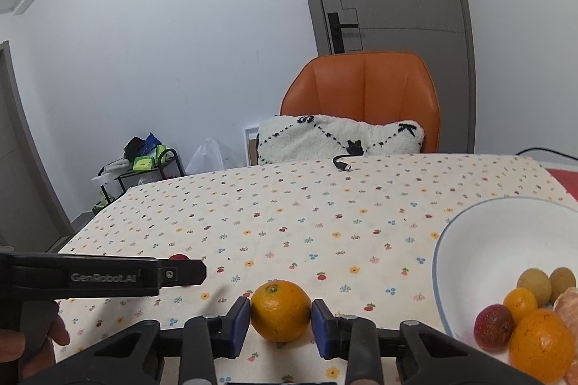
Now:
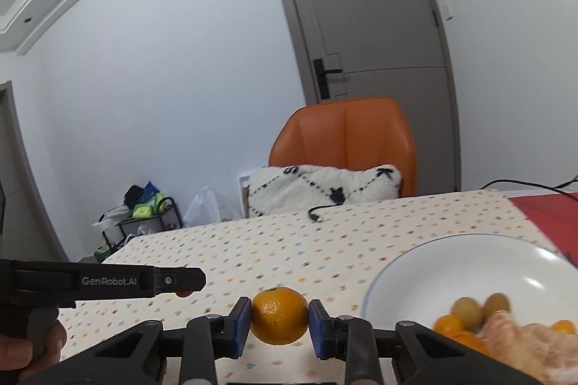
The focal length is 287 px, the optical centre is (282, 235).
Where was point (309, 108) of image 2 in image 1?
[324, 58]
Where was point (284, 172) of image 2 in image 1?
[298, 121]
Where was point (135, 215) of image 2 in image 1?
[135, 168]
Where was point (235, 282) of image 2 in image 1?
[253, 235]
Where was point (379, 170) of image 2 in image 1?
[401, 125]
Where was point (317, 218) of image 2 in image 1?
[344, 166]
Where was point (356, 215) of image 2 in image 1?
[388, 167]
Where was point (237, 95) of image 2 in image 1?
[246, 45]
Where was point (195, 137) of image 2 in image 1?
[199, 88]
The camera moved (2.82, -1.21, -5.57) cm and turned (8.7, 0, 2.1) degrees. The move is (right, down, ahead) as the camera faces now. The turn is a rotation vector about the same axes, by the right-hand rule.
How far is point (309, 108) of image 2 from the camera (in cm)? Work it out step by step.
Match in image 1: (324, 58)
Lens distortion: too large to triangulate
Estimated depth: about 91.9 cm
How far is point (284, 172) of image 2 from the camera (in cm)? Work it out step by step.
Match in image 1: (298, 121)
Lens distortion: too large to triangulate
Estimated depth: about 84.7 cm
